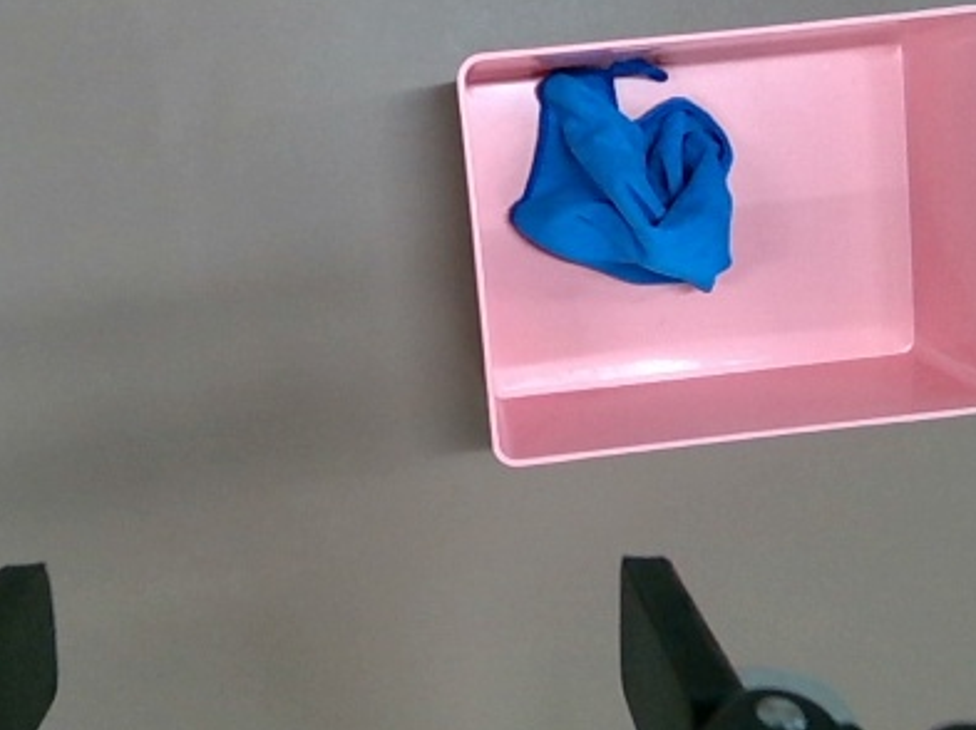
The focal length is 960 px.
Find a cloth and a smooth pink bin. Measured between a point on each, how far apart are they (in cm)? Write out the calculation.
Cloth: pixel (627, 180), depth ≈ 58.8 cm
Smooth pink bin: pixel (743, 413), depth ≈ 60.5 cm
Offset across the image ≈ 16.6 cm
Depth offset = 60.5 − 58.8 = 1.7 cm
Straight-line distance = √(offset across the image² + depth offset²) = √(16.6² + 1.7²) = 16.7 cm
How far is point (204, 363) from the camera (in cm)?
65.5
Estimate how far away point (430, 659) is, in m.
0.685
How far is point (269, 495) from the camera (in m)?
0.667
